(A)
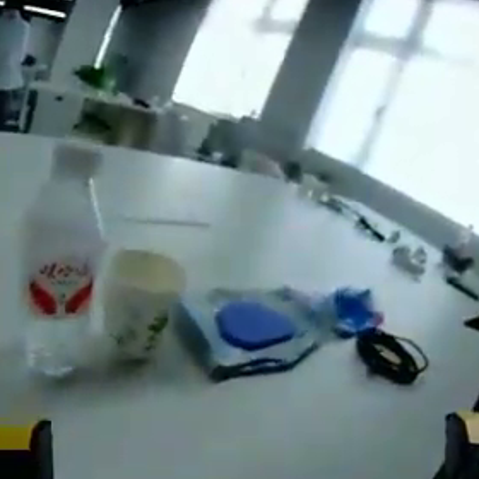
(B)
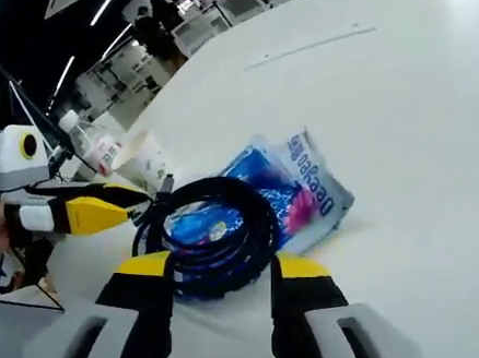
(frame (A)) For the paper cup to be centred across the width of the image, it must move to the right.
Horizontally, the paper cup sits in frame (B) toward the left.
